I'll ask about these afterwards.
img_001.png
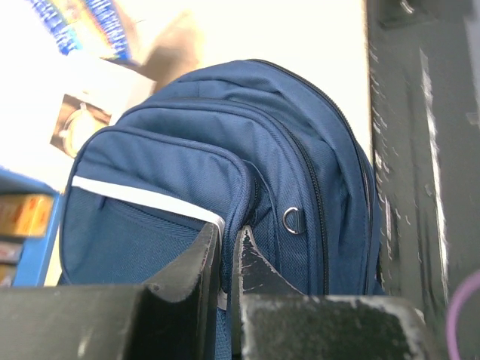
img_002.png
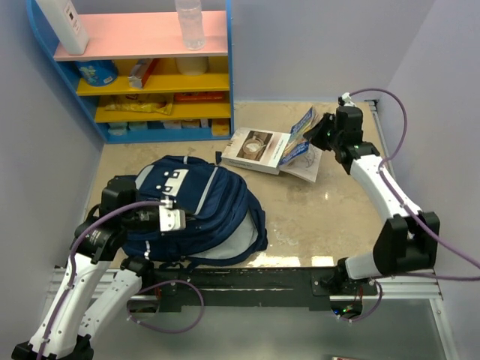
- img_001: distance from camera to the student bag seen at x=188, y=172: 18.0 cm
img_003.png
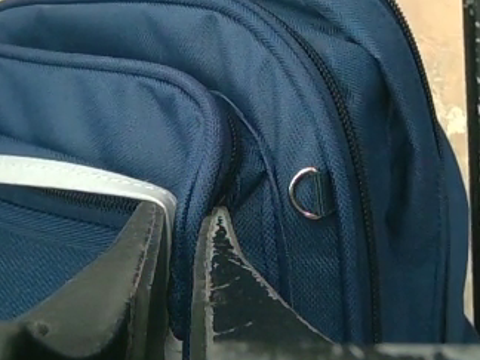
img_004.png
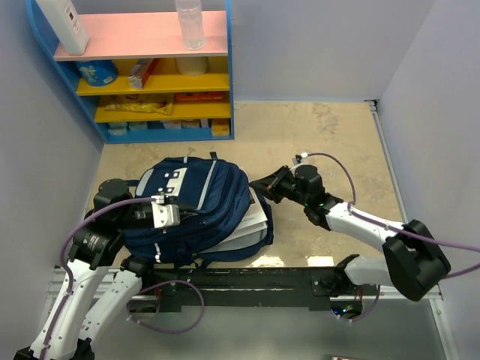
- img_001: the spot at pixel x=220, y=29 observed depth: 53.0 cm
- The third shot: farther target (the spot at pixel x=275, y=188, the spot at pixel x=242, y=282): The spot at pixel x=275, y=188
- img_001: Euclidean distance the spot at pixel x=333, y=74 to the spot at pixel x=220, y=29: 23.4 cm
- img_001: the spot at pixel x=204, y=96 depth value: 21.6 cm
